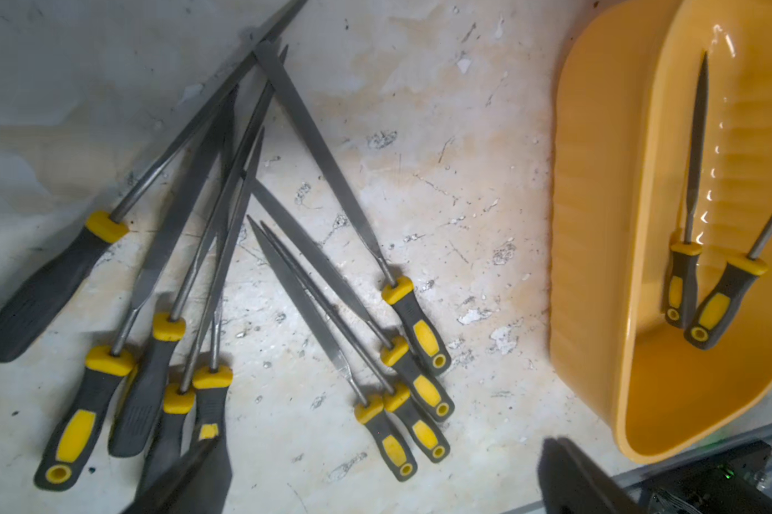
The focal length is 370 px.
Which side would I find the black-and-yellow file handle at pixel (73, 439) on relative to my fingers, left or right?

Left.

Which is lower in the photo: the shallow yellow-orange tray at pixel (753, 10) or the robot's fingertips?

The robot's fingertips.

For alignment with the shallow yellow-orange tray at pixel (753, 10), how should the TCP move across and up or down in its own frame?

20.7 centimeters right and 10.5 centimeters up.

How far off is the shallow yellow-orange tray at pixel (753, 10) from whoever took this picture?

About 21.3 centimeters.

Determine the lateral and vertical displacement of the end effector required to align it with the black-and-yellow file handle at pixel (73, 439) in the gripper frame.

13.3 centimeters left and 4.9 centimeters down.

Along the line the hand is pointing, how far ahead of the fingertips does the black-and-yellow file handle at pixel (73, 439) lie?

About 4.2 centimeters.

